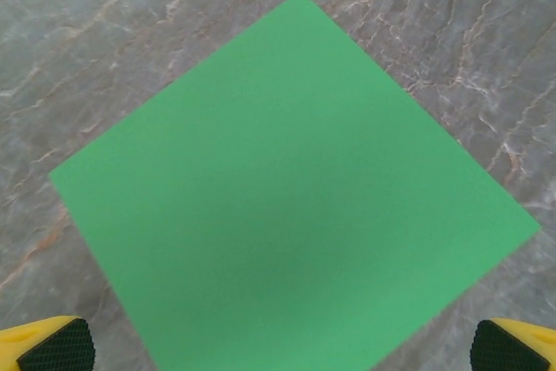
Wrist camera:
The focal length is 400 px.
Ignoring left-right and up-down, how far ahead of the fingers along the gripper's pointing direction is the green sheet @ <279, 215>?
For the fingertips to be even with the green sheet @ <279, 215>, the arm must advance 0.111m.
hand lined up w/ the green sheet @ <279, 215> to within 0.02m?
no
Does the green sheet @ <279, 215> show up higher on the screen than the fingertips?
Yes.
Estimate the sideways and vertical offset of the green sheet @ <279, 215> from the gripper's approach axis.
To center the green sheet @ <279, 215> on the tool axis, the gripper moves 0.001m left and 0.031m down.
